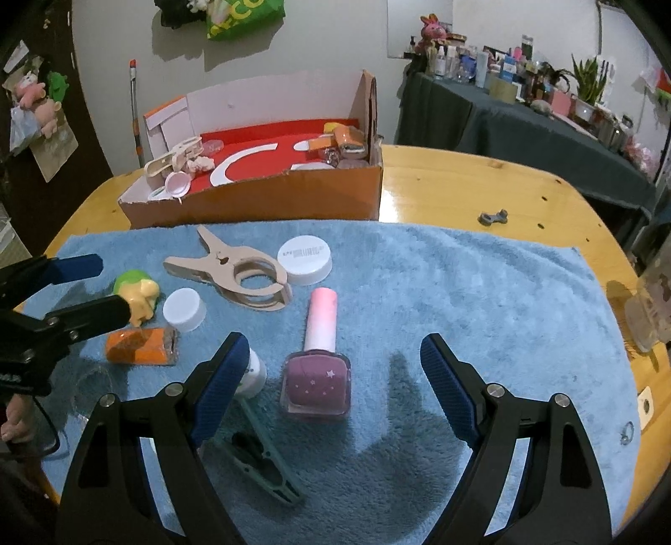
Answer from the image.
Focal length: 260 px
measured depth of the spot at pixel x=371, y=377: 13.2 centimeters
depth of the spot at pixel x=340, y=188: 19.6 centimeters
the spot at pixel x=371, y=377 ↔ the cardboard box at x=260, y=201 distance: 15.8 centimeters
deeper of the cardboard box at x=260, y=201 and the spot at pixel x=330, y=445: the cardboard box at x=260, y=201
